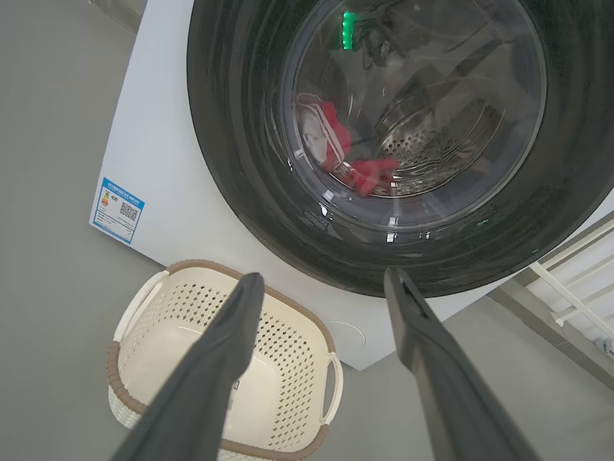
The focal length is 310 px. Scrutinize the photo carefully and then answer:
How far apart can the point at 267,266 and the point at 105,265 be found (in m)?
0.260

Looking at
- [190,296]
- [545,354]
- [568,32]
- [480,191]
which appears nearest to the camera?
[568,32]

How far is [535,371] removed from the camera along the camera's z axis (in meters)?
1.139

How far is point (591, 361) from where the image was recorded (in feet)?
4.321

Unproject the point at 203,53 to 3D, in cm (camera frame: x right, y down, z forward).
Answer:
(-10.1, -17.4, 30.8)

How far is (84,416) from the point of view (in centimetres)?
39.0

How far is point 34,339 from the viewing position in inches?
16.12

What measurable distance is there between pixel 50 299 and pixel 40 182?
0.723 ft

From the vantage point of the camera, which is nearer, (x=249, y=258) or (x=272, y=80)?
(x=272, y=80)

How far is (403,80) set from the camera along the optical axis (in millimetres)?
376

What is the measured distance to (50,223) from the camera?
51.0 cm

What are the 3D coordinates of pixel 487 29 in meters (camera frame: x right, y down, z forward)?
(0.183, -0.205, 0.292)

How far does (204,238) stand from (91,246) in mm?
195

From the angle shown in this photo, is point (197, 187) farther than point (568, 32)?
Yes

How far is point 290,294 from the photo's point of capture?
21.02 inches

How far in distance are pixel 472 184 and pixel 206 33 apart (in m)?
0.346

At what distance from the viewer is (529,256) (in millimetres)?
357

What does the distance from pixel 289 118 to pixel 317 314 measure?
13.21 inches

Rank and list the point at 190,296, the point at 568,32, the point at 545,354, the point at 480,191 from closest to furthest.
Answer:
the point at 568,32, the point at 480,191, the point at 190,296, the point at 545,354

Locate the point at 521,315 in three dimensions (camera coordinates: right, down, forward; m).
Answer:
(0.935, 0.373, 1.282)

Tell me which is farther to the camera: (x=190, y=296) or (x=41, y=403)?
(x=190, y=296)

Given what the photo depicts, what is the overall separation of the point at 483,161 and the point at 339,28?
0.233 metres

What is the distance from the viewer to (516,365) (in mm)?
1072
